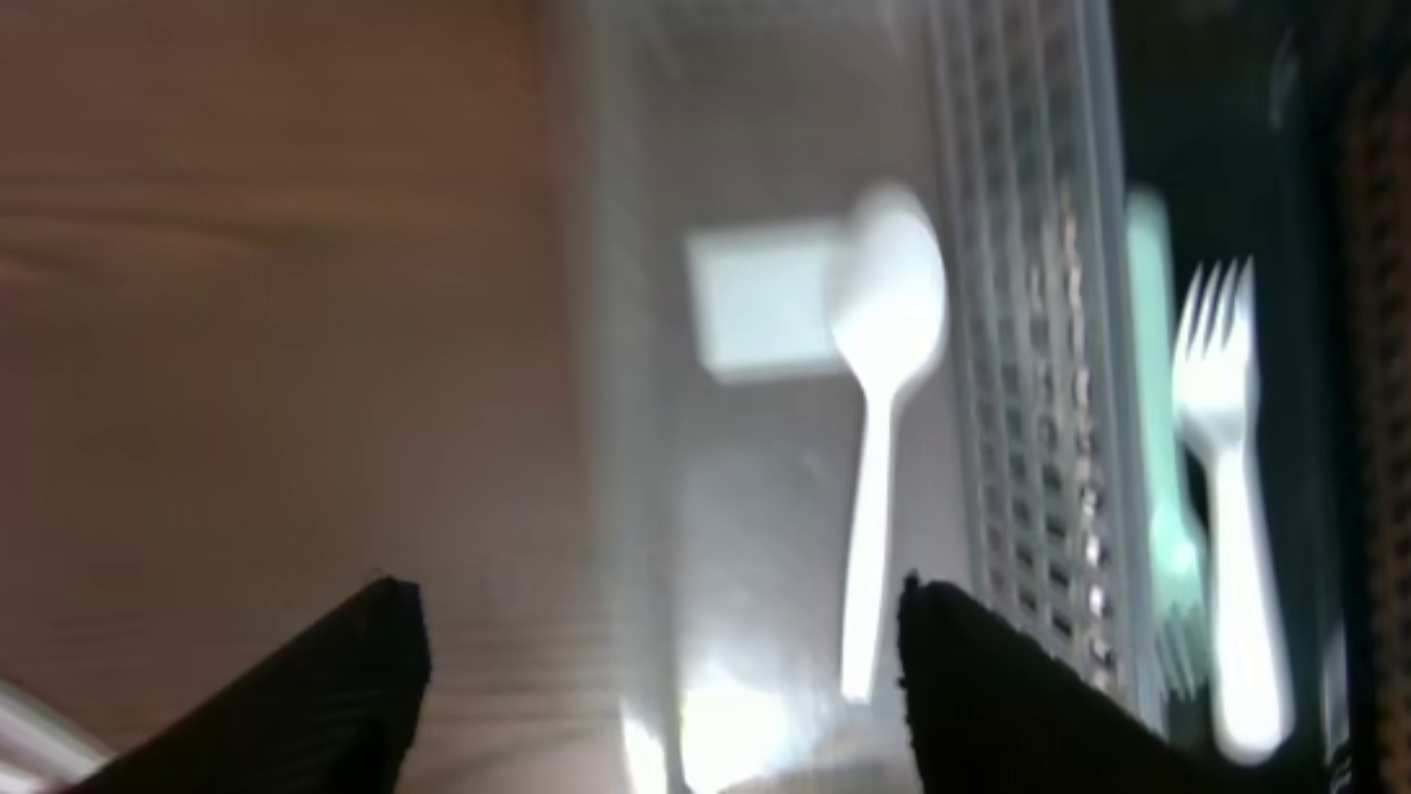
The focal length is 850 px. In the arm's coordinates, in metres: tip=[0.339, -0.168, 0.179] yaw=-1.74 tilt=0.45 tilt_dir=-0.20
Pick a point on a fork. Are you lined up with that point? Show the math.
Fork: pixel (1212, 374)
Spot straight below the gripper: (642, 423)
Gap right in the image ≈ 0.192 m
Gap up in the image ≈ 0.019 m
Image right, in the arm's axes = (cos(yaw), sin(yaw)) = (cos(-1.74), sin(-1.74)) = (-0.168, -0.986)
Image up, in the arm's axes = (-sin(yaw), cos(yaw)) = (0.986, -0.168)
Move = gap right * image right + gap up * image up = 0.192 * (-0.168, -0.986) + 0.019 * (0.986, -0.168) = (-0.014, -0.193) m
New position = tip + move = (0.339, -0.168) + (-0.014, -0.193) = (0.325, -0.361) m
Length of the move = sqrt((-0.014)^2 + (-0.193)^2) = 0.194 m
Lined up (within 0.02 m)? 0.194 >= 0.02, so no
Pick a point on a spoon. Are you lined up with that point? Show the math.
Spoon: pixel (890, 271)
Spot straight below the gripper: (642, 423)
Gap right in the image ≈ 0.084 m
Gap up in the image ≈ 0.053 m
Image right, in the arm's axes = (cos(yaw), sin(yaw)) = (cos(-1.74), sin(-1.74)) = (-0.168, -0.986)
Image up, in the arm's axes = (-sin(yaw), cos(yaw)) = (0.986, -0.168)
Move = gap right * image right + gap up * image up = 0.084 * (-0.168, -0.986) + 0.053 * (0.986, -0.168) = (0.038, -0.092) m
New position = tip + move = (0.339, -0.168) + (0.038, -0.092) = (0.377, -0.260) m
Length of the move = sqrt(0.038^2 + (-0.092)^2) = 0.100 m
Lined up (within 0.02 m)? 0.100 >= 0.02, so no
